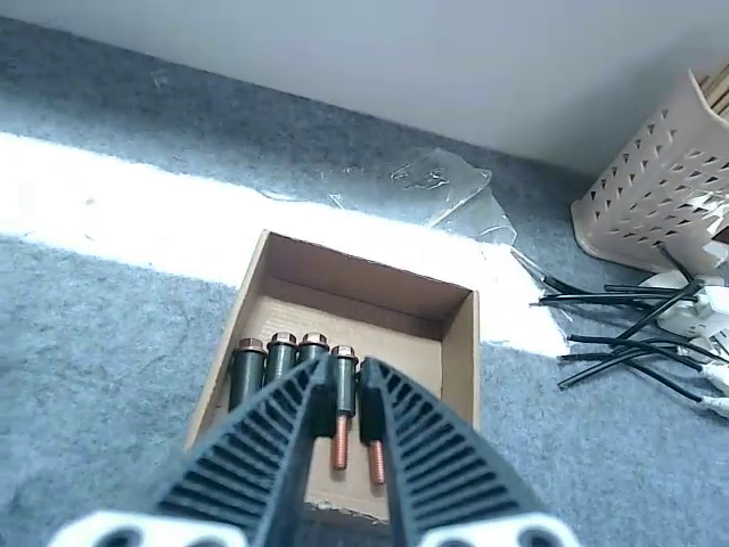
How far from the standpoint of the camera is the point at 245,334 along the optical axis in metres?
0.333

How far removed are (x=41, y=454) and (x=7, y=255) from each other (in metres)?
0.129

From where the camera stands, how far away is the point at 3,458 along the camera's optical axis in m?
0.258

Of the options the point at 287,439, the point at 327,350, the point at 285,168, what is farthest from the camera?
the point at 285,168

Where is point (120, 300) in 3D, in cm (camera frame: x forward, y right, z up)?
(32.4, -16.2, -1.7)

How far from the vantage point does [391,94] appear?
48.1 cm

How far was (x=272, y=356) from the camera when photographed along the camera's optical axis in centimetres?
31.4

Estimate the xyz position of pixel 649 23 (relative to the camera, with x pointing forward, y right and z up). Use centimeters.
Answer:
(41.2, 21.8, 20.1)

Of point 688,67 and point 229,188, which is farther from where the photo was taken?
point 688,67

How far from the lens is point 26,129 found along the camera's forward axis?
37.3 cm

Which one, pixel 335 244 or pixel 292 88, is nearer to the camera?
pixel 335 244

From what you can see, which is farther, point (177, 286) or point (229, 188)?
point (229, 188)

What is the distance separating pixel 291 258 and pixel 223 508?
0.270 m

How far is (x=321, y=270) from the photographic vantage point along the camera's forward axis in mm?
351

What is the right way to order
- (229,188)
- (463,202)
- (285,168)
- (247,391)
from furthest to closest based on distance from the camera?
(463,202), (285,168), (229,188), (247,391)

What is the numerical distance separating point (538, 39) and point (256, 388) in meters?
0.358

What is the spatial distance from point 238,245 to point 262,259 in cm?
5.6

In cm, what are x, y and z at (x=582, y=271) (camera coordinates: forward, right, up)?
(46.7, 18.6, 0.2)

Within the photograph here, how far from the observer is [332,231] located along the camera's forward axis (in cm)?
40.5

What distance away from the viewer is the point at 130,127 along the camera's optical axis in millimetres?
403

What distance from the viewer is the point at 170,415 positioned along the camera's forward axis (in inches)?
11.59

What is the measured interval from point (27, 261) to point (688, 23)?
20.12 inches

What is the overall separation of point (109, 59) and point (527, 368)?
42.6cm
